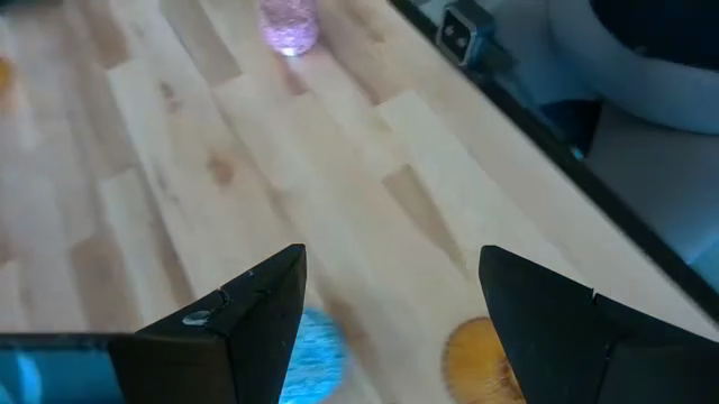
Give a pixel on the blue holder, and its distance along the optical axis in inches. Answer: x=309, y=354, 10.1 in
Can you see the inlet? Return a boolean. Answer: false
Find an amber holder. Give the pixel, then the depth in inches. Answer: x=478, y=359, 11.1 in
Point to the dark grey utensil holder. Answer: I don't see any dark grey utensil holder in this image.
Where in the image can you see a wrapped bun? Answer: I can't answer that: there isn't a wrapped bun in the photo.
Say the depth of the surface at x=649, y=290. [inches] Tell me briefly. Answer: 11.9 in or so.
